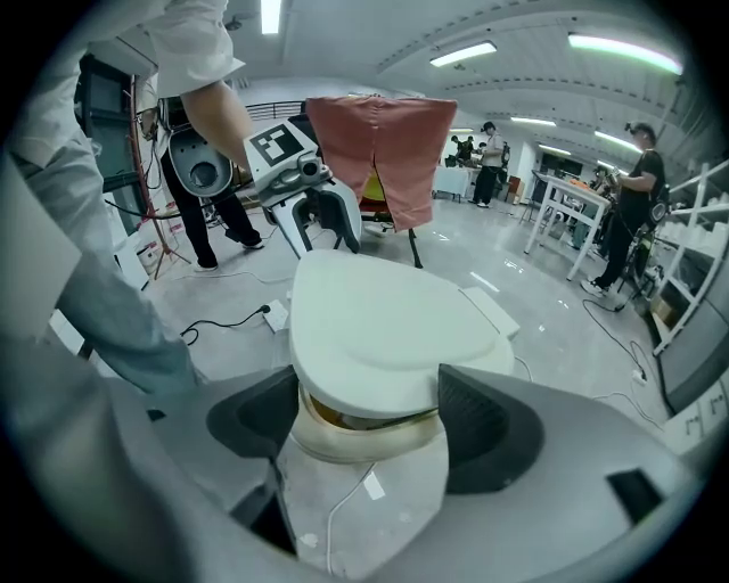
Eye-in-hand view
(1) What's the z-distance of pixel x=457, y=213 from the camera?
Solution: about 2434 mm
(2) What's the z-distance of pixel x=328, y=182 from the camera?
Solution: about 221 mm
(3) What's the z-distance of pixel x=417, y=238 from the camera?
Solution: about 1515 mm
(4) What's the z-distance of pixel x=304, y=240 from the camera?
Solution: about 201 mm
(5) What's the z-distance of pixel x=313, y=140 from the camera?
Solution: about 1242 mm
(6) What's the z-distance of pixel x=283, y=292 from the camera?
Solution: about 877 mm
